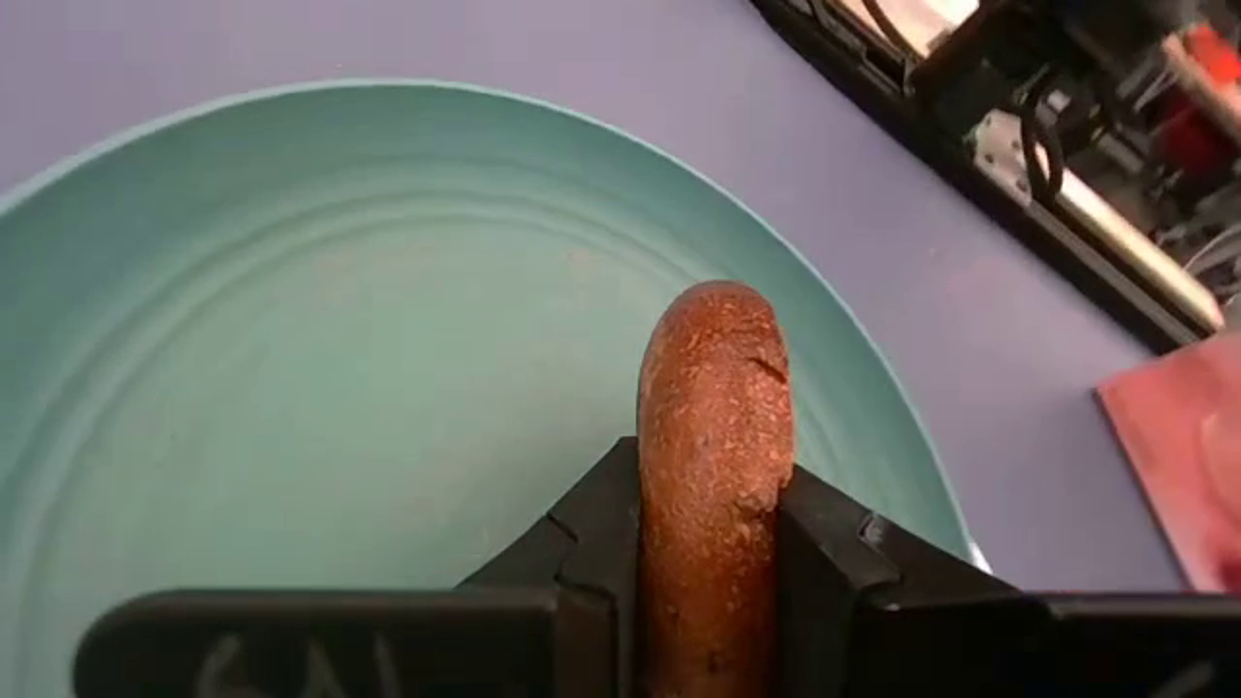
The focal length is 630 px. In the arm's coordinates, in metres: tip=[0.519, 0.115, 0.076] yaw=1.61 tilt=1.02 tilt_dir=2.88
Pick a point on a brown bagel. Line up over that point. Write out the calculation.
Brown bagel: pixel (712, 456)
Spot straight below the gripper: (685, 456)
Offset right in the picture ≈ -0.009 m (measured parallel to the ground, though from here the point appears right of the landing spot)
Offset up in the picture ≈ -0.011 m
Picture right, in the arm's axes = (cos(yaw), sin(yaw)) = (cos(1.61), sin(1.61)) = (-0.039, 0.999)
Picture up, in the arm's axes = (-sin(yaw), cos(yaw)) = (-0.999, -0.039)
Move = offset right * picture right + offset up * picture up = -0.009 * (-0.039, 0.999) + (-0.011) * (-0.999, -0.039) = (0.011, -0.009) m
New position = tip + move = (0.519, 0.115) + (0.011, -0.009) = (0.530, 0.106) m
Distance to move = sqrt(0.011^2 + (-0.009)^2) = 0.014 m
Lined up before the move (within 0.02 m)? 0.014 < 0.02, so yes
